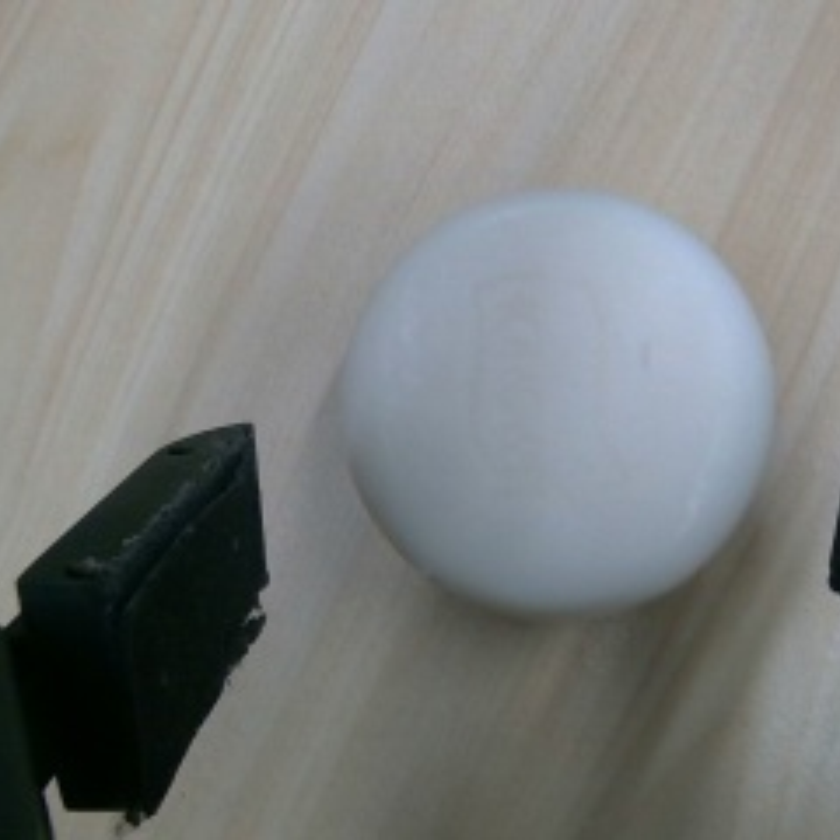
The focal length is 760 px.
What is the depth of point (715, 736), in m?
0.13
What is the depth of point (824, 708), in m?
0.13
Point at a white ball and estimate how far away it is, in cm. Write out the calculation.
Position in the image: (558, 400)
Opposite edges: (479, 601), (637, 205)
Size in pixels = sqrt((637 - 479)**2 + (601 - 205)**2) = 426 px
True size ~ 6.1 cm
Depth = focal length * true size / size in pixels = 760 * 6.1 / 426 = 10.9 cm
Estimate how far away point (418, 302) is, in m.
0.11
